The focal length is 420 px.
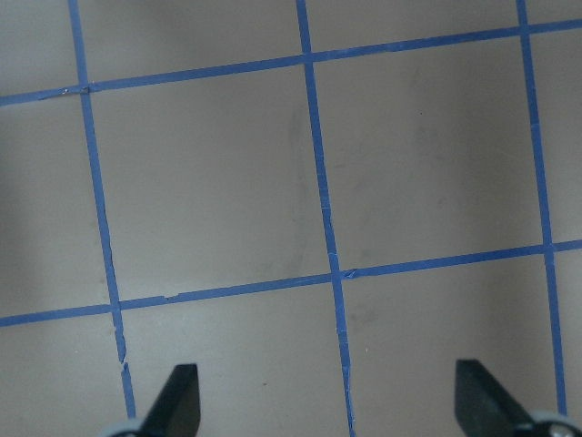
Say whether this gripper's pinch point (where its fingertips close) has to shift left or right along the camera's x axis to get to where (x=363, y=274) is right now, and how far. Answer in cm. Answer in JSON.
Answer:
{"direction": "right", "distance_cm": 6.6}

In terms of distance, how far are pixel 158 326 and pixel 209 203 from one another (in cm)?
14.7

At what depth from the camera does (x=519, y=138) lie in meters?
0.46

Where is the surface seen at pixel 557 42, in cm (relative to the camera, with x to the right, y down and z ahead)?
(28.6, -19.1, 45.1)

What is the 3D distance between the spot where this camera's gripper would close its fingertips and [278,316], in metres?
0.31

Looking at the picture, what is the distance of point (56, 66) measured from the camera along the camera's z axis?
1.474 feet

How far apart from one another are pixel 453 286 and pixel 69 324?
16.72 inches

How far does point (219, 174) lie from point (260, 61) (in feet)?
0.42

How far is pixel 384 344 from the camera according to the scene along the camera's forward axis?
1.540ft

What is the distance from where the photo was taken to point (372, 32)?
450mm

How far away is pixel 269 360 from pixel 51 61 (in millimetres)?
400

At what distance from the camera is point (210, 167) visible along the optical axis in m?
0.46

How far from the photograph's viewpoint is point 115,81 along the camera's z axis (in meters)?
0.45

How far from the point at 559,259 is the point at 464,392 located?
0.41 m

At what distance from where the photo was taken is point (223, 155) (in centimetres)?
45.6

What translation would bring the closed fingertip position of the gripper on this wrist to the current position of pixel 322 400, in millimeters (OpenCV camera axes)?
(21, 144, 312)

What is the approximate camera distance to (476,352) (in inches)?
18.53

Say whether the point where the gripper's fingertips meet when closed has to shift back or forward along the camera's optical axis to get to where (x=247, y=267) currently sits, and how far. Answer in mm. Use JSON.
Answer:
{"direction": "forward", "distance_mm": 303}

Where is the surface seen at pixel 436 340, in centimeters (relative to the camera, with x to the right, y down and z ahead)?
(16.0, 13.4, 46.9)

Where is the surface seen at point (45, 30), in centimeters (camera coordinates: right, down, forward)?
(-26.3, -20.2, 44.7)

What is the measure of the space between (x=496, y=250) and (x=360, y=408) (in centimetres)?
23.1

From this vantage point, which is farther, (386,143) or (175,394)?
(386,143)

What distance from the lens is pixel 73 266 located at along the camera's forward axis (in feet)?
1.51

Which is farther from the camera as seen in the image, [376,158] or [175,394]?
[376,158]
